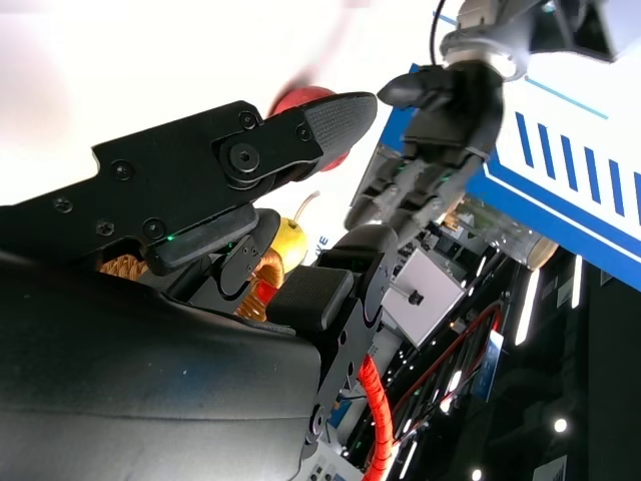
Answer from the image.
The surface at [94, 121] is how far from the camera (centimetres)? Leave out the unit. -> 21.3
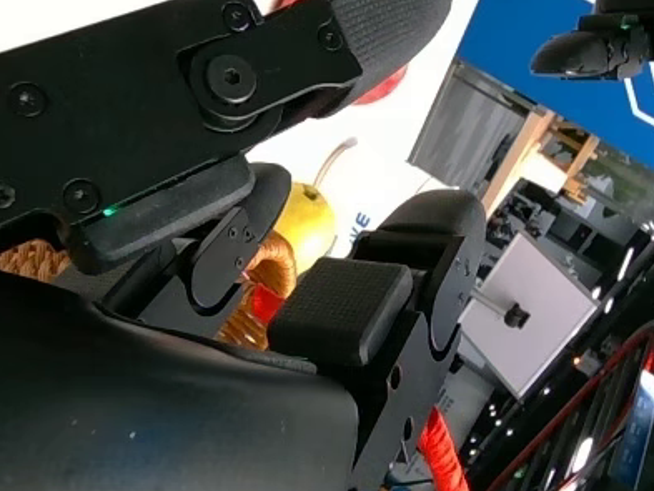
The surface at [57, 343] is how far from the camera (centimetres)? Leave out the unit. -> 6.5
